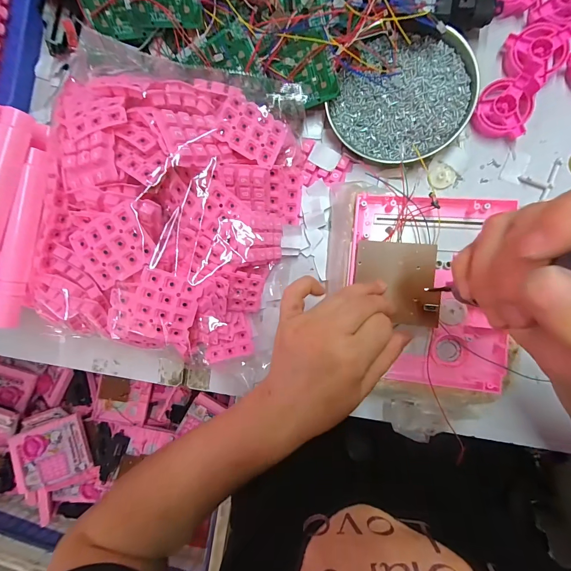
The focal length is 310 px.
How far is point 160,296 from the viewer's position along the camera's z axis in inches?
10.17

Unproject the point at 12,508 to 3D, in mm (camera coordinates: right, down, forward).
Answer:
(-703, 573, 796)

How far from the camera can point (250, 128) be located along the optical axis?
0.909 feet

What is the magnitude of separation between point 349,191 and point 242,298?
143mm

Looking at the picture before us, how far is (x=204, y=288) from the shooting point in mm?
270

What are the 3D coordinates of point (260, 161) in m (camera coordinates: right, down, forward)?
(-0.023, -0.111, 0.278)

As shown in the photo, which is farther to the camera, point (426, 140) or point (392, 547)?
point (426, 140)

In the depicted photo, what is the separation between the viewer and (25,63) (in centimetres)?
36.3

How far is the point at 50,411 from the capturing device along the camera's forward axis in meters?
0.757

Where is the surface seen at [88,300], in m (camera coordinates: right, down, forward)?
(-0.167, 0.013, 0.262)

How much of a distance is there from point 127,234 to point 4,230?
4.63 inches

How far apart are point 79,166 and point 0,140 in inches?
2.99

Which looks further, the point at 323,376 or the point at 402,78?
the point at 402,78

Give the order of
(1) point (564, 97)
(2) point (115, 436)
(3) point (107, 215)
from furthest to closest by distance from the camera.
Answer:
(2) point (115, 436), (1) point (564, 97), (3) point (107, 215)

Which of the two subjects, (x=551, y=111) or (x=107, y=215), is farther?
(x=551, y=111)

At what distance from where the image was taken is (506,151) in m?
0.300

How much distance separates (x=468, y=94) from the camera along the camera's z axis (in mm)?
287

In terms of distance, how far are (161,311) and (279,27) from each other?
268mm

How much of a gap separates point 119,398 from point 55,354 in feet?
1.505

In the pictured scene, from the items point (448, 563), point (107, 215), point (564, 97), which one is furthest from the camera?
point (564, 97)

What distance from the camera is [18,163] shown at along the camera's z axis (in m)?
0.264

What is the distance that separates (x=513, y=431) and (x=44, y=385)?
3.364 ft

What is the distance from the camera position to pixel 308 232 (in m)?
0.322
